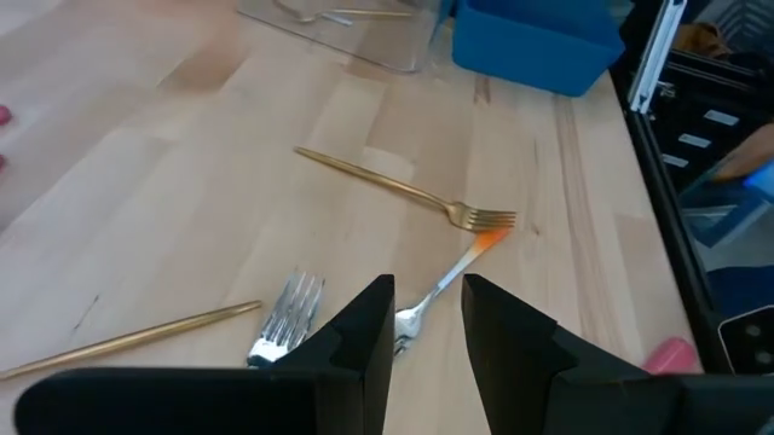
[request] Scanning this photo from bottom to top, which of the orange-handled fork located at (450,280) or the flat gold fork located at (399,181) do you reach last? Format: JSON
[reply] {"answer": "the flat gold fork"}
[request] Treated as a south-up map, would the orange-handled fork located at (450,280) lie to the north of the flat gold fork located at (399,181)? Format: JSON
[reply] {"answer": "yes"}
